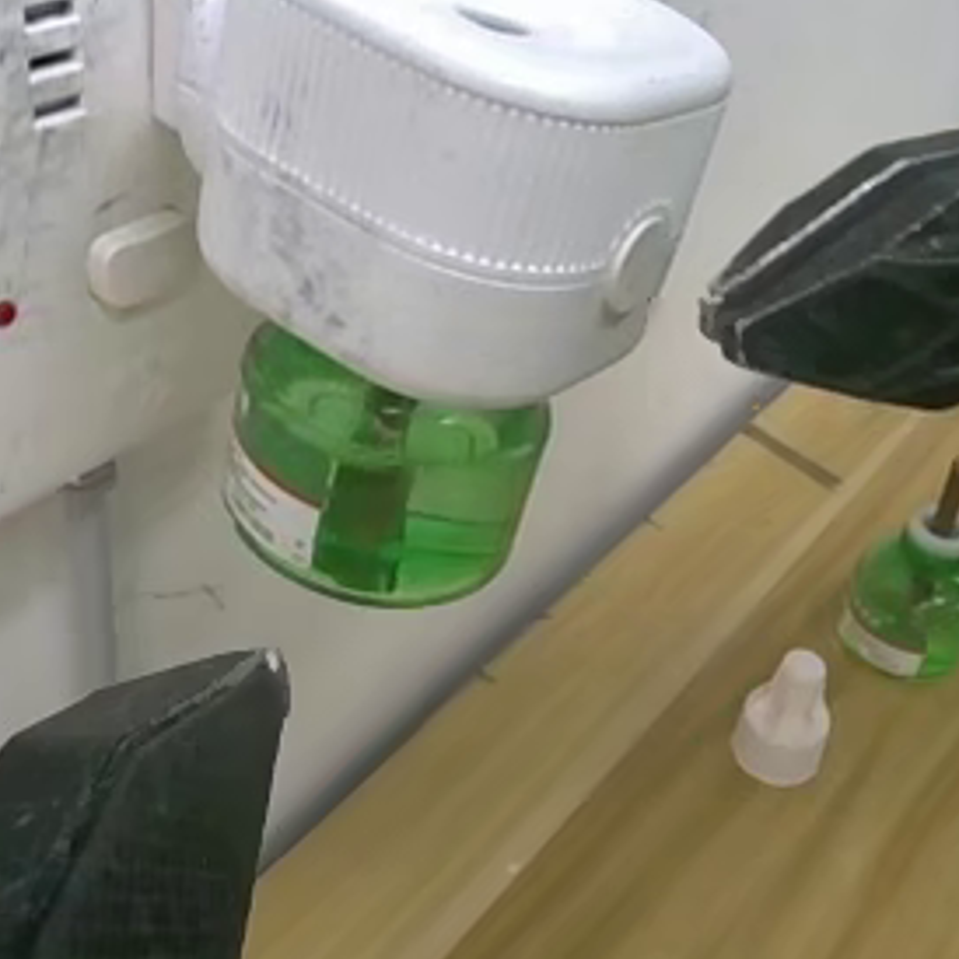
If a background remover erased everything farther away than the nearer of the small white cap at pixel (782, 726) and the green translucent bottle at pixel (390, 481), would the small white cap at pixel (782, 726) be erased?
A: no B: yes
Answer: B: yes
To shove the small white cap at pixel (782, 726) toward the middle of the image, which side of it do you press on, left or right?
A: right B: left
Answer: A: right
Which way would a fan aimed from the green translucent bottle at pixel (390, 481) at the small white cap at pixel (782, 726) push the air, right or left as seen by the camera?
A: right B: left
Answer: A: right
